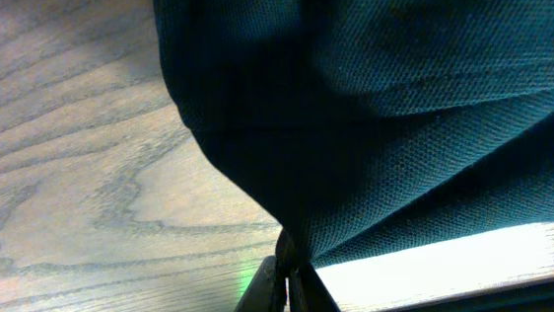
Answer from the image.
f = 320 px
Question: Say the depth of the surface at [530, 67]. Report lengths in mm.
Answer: ~84 millimetres

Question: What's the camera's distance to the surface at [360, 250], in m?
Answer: ~0.114 metres

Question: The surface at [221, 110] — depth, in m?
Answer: ~0.100 metres

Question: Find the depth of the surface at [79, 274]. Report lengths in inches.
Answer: ~7.3 inches

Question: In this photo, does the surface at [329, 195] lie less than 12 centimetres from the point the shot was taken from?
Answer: Yep

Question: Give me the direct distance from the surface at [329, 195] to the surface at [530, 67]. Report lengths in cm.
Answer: ~6.4 centimetres

